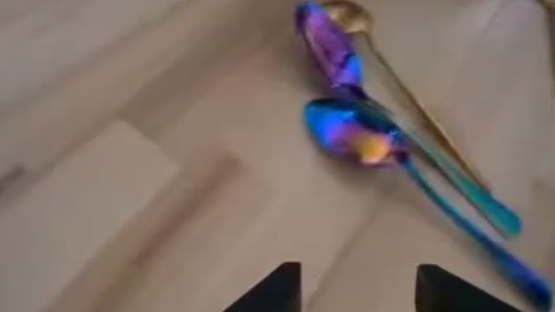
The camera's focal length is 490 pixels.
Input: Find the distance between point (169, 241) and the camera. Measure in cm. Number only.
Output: 23.8
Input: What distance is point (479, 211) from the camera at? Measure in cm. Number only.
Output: 31.3
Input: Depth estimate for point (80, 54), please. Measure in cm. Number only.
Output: 26.9
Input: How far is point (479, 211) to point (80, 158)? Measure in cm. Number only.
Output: 24.4
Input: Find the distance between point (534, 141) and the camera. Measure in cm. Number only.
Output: 36.5
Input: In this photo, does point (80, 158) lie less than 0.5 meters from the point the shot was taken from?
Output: Yes.
